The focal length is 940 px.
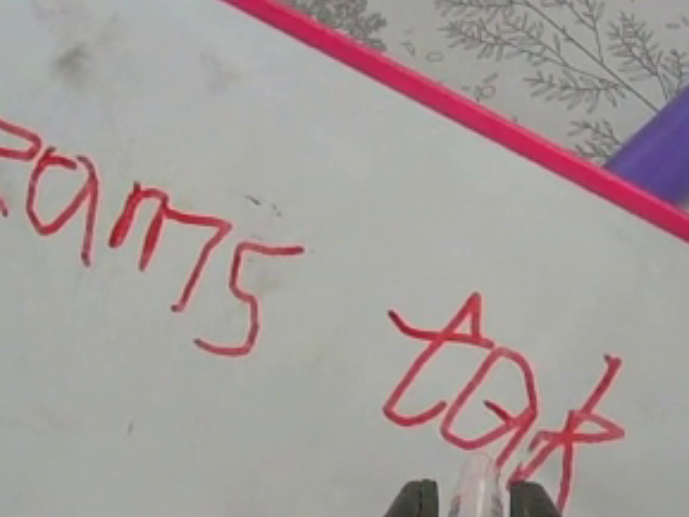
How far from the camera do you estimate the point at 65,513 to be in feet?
0.906

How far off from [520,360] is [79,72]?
0.445 ft

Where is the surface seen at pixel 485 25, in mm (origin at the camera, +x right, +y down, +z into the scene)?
(63, -103, 425)

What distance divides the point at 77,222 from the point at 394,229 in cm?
8.7

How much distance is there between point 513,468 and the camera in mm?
234

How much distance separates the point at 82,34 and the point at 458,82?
0.197 m

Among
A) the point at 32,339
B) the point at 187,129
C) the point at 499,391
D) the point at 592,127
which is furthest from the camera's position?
the point at 592,127

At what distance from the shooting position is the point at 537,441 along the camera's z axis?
23.1 centimetres

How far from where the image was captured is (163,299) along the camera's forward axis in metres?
0.260

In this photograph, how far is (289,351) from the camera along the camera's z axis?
250 millimetres

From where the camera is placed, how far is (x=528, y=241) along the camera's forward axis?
0.229m

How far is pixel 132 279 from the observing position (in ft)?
0.862

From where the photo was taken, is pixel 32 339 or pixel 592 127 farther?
pixel 592 127

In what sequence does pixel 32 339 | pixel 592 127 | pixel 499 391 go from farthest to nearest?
pixel 592 127, pixel 32 339, pixel 499 391

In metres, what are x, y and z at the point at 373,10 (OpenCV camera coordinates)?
(0.014, -0.111, 0.444)

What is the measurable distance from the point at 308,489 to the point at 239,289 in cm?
5.6

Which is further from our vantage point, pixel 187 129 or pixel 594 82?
pixel 594 82

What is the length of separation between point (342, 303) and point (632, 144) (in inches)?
6.51

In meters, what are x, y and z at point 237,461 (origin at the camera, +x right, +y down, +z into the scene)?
(-0.029, 0.055, 0.258)

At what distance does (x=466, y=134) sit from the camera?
0.232 m

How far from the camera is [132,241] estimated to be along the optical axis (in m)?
0.261

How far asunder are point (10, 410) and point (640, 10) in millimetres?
299
